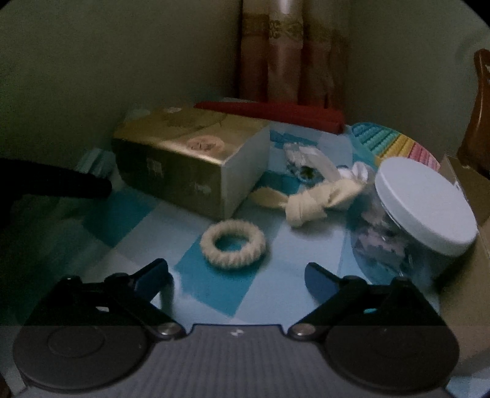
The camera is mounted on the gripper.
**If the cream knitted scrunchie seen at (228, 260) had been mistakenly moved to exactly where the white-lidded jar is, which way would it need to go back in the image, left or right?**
Left.

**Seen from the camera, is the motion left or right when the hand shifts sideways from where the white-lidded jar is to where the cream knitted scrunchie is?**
Left.

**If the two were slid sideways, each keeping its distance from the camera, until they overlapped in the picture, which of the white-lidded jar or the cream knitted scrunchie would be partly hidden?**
The cream knitted scrunchie.

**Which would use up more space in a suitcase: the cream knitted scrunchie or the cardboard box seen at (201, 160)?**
The cardboard box.

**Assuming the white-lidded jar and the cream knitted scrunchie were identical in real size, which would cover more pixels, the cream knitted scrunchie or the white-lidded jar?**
The white-lidded jar.

